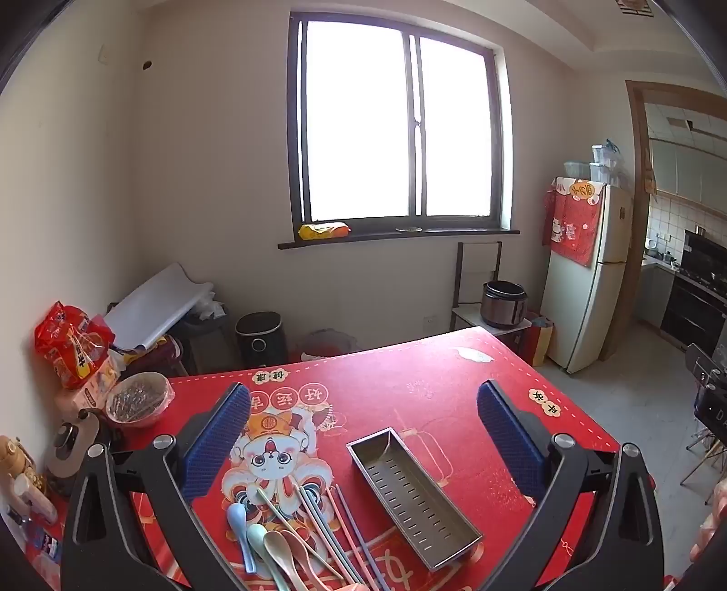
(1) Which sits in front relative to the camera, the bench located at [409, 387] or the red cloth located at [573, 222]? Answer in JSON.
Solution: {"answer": "bench"}
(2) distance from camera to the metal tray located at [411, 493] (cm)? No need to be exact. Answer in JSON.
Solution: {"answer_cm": 40}
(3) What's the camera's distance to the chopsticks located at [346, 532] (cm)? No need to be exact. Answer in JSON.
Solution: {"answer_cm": 33}
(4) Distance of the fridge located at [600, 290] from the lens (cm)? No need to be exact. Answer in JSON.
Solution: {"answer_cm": 133}
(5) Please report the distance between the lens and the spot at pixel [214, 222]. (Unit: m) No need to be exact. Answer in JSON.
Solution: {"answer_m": 1.18}
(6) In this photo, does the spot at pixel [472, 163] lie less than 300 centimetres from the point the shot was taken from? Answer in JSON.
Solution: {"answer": true}
